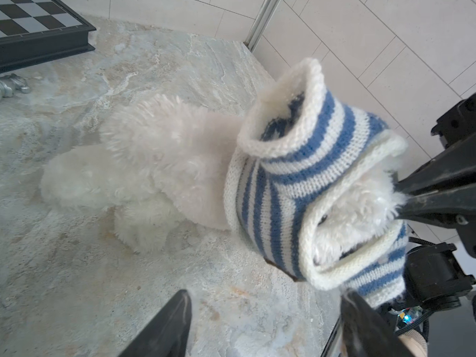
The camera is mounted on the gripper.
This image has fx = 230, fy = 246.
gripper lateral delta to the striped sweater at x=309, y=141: right by 2.0 cm
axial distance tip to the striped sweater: 3.1 cm
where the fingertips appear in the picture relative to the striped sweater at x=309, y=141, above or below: below
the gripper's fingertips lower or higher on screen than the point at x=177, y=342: higher
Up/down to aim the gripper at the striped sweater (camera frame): up
